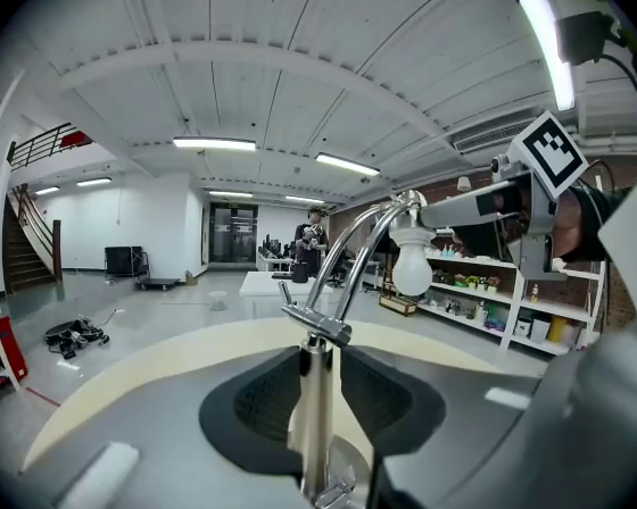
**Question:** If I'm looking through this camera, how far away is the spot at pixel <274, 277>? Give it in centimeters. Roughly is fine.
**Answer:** approx. 141 cm

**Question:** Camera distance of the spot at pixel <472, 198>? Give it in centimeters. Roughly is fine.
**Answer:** approx. 13 cm

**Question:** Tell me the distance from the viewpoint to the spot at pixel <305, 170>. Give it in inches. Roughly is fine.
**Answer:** approx. 158 in

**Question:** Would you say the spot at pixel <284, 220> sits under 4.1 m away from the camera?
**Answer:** no

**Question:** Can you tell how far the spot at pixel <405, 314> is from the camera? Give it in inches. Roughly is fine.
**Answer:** approx. 101 in

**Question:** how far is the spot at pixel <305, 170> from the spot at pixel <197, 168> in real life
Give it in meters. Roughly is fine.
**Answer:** approx. 2.72 m

